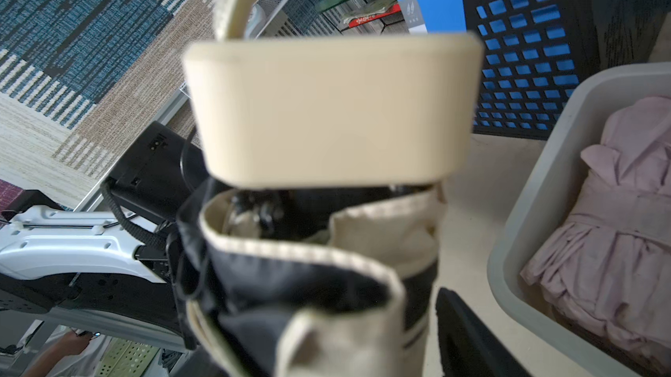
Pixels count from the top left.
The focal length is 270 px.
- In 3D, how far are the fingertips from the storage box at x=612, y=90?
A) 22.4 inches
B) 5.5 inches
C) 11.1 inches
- C
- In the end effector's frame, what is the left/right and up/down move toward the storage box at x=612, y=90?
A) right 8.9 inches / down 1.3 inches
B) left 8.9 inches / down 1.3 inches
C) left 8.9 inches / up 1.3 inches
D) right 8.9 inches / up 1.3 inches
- D
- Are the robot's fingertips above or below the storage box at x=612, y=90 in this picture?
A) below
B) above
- A
